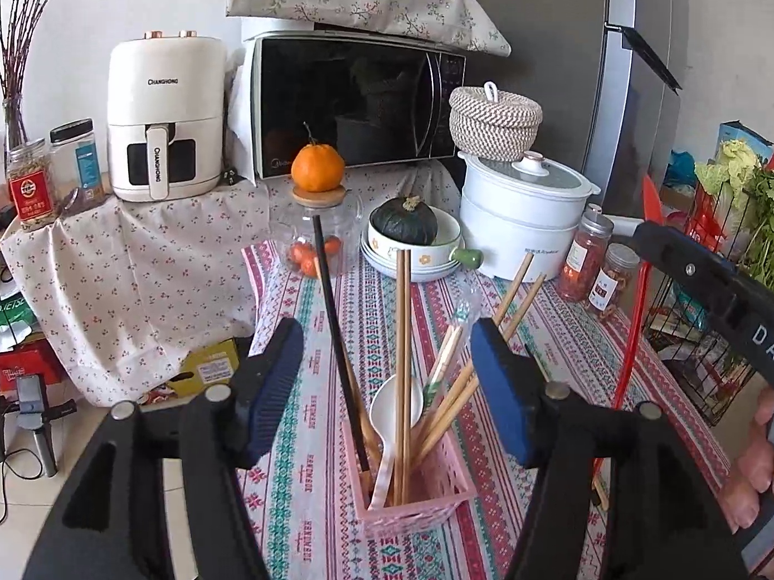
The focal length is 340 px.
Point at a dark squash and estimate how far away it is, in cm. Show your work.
Position in the image: (408, 220)
Endpoints: (370, 220), (437, 220)
Span in pixels = 437 − 370 = 67 px
True span ≈ 10.3 cm
Depth = focal length × true span / span in pixels = 340 × 10.3 / 67 = 52.3 cm
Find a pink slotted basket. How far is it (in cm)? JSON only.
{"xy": [442, 485], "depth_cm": 20.6}
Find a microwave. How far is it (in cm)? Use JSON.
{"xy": [374, 97], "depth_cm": 59.8}
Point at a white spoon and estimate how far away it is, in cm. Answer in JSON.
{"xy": [383, 404], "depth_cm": 20.4}
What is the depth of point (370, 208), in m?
0.749
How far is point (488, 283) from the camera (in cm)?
54.3
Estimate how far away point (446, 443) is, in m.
0.206
